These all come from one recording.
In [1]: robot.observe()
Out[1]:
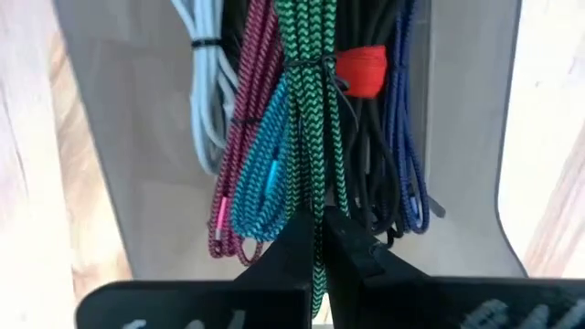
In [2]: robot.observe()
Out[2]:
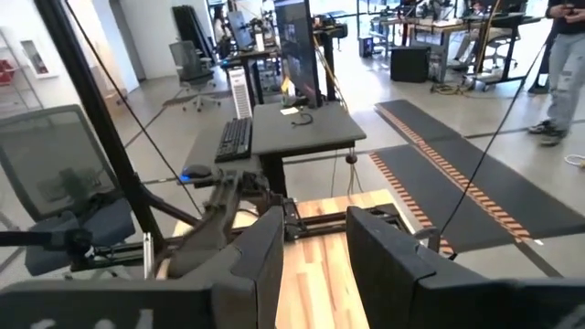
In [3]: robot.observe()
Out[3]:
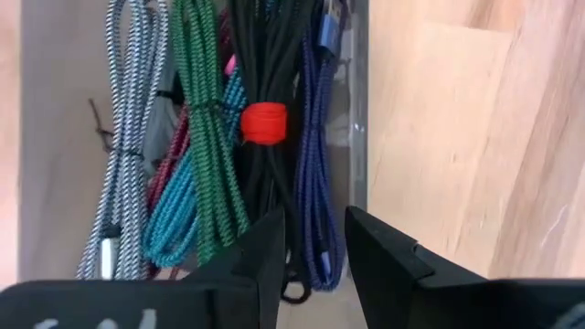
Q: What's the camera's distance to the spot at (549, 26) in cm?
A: That's 15.4 cm.
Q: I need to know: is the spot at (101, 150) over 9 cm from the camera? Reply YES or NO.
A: YES.
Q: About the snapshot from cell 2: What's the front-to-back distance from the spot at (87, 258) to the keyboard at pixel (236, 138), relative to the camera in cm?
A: Just about 51.1 cm.
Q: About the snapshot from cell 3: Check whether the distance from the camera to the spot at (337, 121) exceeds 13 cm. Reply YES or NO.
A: YES.
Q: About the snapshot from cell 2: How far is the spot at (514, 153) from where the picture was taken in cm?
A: It's 280.4 cm away.
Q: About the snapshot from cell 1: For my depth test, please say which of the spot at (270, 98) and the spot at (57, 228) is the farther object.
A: My answer is the spot at (57, 228).
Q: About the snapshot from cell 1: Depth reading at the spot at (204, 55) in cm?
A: That's 13.2 cm.
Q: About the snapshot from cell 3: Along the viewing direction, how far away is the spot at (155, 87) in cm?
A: Roughly 15.1 cm from the viewpoint.
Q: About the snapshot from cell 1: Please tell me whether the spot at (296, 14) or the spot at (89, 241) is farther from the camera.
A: I think the spot at (89, 241).
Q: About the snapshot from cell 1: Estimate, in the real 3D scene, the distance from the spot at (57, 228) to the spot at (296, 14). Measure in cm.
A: roughly 21.0 cm
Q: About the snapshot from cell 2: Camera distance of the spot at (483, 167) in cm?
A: Roughly 264.5 cm from the viewpoint.
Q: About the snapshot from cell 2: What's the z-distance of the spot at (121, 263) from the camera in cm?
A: About 90.4 cm.
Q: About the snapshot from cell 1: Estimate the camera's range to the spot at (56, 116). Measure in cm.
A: Somewhere near 17.6 cm.
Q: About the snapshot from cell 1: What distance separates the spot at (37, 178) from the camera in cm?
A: The camera is 18.9 cm from the spot at (37, 178).
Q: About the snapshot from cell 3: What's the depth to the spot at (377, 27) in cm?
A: Looks like 17.2 cm.
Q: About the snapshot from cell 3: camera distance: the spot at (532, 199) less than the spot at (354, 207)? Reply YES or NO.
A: NO.
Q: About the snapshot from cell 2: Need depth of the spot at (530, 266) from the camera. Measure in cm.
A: About 169.1 cm from the camera.
